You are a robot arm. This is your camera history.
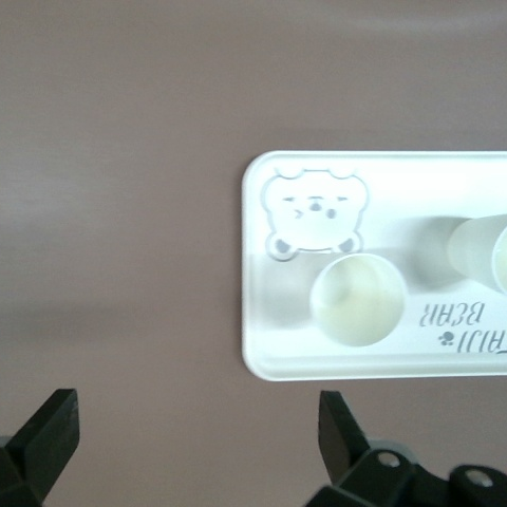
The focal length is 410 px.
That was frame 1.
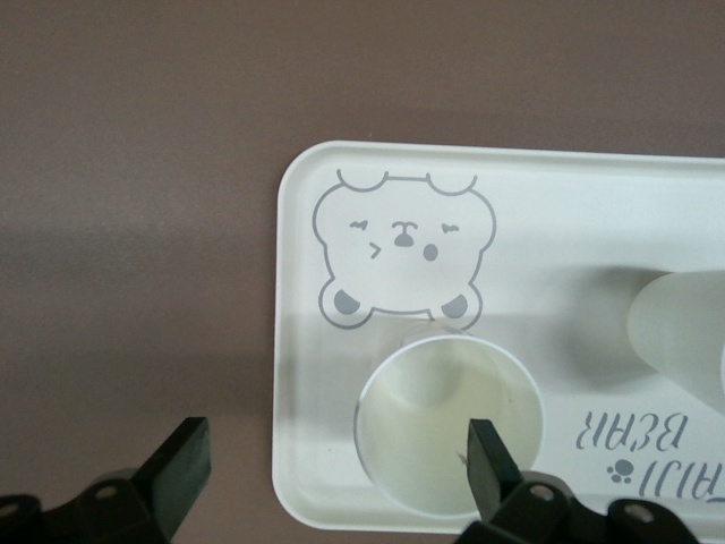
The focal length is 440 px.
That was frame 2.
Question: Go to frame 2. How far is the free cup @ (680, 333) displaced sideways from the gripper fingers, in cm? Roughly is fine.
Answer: right by 16

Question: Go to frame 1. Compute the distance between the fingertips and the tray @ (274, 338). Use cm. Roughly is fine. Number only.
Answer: 25

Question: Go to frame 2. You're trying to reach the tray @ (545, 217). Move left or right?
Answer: right

